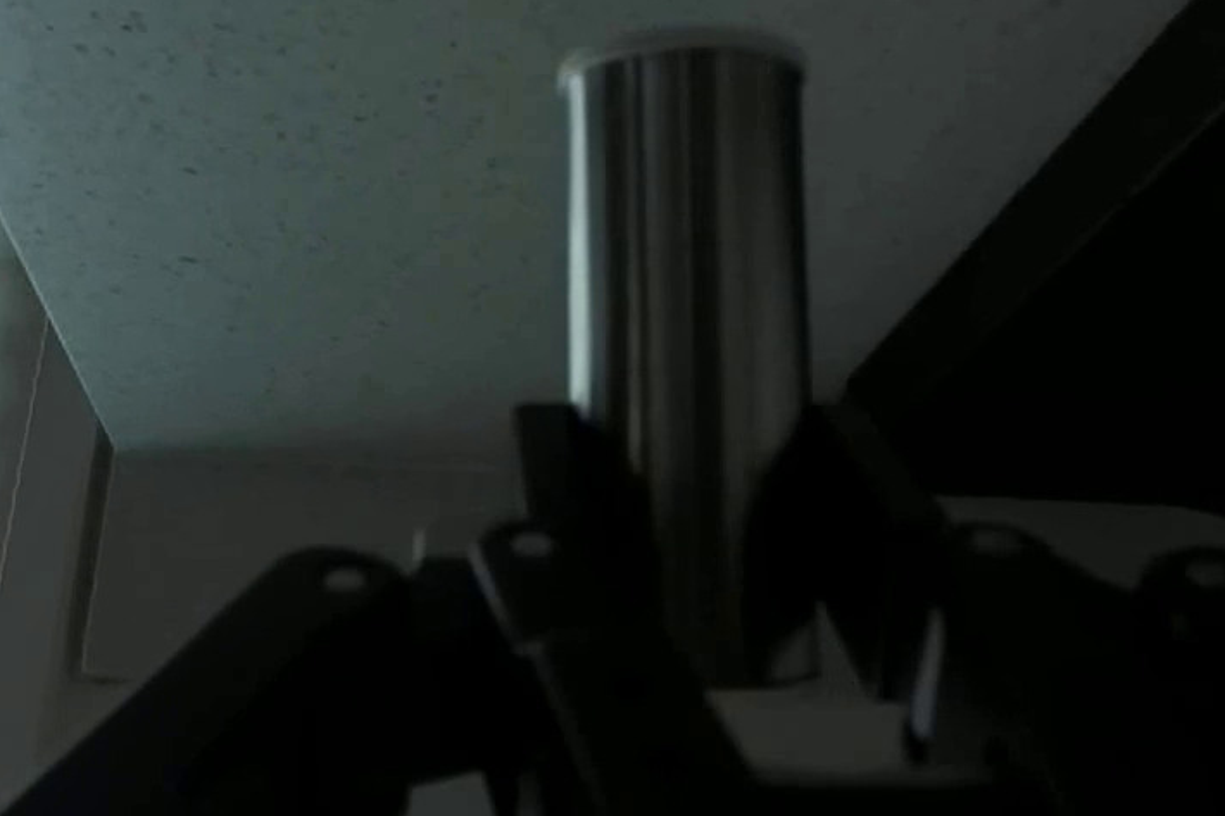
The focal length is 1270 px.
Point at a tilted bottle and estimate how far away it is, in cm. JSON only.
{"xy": [687, 235], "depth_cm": 15.6}
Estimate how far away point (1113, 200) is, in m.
0.322
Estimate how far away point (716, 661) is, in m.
0.149
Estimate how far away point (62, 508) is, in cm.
58.9
